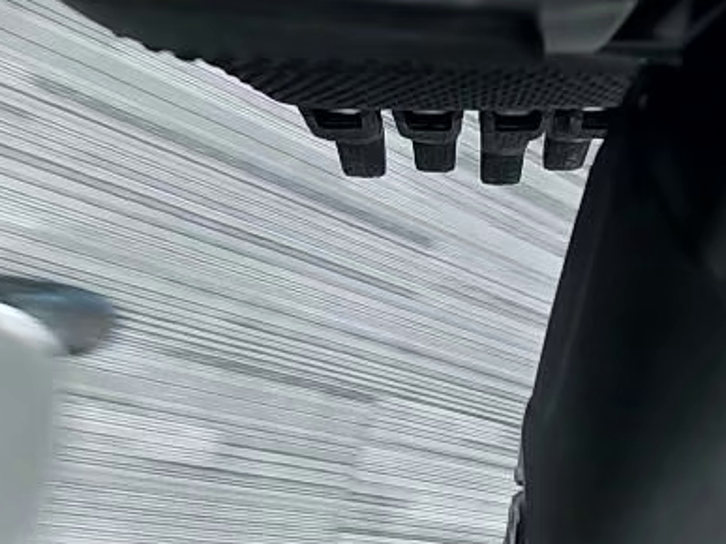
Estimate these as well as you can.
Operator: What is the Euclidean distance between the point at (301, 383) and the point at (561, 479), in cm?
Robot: About 60.1 cm.
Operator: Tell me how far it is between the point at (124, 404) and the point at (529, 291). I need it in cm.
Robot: Close to 50.7 cm.
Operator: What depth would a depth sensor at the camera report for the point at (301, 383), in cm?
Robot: I'd say 64.7 cm.
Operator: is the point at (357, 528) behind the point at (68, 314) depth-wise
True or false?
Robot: True
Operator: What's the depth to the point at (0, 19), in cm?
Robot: The point at (0, 19) sits about 54.8 cm away.
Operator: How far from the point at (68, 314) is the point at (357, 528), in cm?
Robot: Best guess: 38.5 cm.
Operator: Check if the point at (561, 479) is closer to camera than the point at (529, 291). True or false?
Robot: True
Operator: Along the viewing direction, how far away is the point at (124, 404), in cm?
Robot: That's 58.3 cm.
